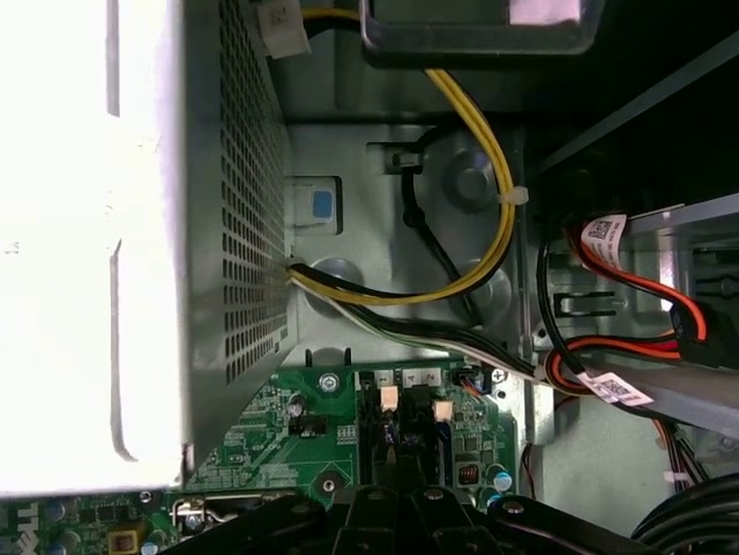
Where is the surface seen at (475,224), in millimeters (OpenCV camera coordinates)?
(50, -28, 213)

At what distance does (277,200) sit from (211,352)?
0.092 metres

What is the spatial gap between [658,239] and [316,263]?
13.6 cm

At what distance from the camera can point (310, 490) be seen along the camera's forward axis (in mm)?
194

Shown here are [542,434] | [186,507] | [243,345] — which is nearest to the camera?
[243,345]

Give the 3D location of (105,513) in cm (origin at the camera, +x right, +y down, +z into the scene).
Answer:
(-10.8, 9.5, 18.6)

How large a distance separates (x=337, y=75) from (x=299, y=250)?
0.254 feet

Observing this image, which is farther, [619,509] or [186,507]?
[619,509]

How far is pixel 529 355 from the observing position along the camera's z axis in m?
0.208

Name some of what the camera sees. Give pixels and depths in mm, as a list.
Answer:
- white slot latches [388,399]: 182 mm

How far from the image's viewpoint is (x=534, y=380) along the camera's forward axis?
19.0 cm

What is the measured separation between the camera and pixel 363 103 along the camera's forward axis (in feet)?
0.619

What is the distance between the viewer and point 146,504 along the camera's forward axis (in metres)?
0.188

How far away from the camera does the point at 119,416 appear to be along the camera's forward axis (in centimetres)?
5.2

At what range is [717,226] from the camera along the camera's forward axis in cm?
13.3

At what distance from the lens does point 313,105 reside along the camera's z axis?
18.9cm

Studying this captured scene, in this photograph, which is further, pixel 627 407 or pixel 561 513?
pixel 627 407

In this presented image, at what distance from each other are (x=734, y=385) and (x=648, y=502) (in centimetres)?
14.2
